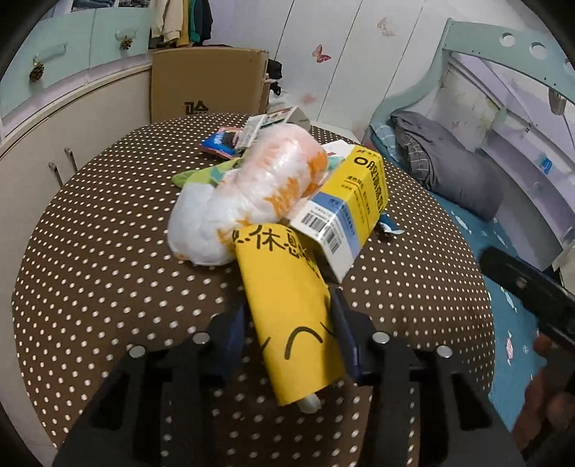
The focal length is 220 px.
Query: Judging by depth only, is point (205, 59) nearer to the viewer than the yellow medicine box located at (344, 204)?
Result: no
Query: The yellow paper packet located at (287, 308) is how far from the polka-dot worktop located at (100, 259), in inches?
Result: They're about 5.9 inches apart.
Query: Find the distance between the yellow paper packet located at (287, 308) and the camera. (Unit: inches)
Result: Around 3.8 inches.
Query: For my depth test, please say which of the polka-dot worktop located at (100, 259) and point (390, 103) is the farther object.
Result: Point (390, 103) lies farther out.
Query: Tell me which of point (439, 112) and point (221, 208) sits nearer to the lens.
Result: That would be point (221, 208).
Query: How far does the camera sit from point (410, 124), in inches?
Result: Roughly 45.2 inches.
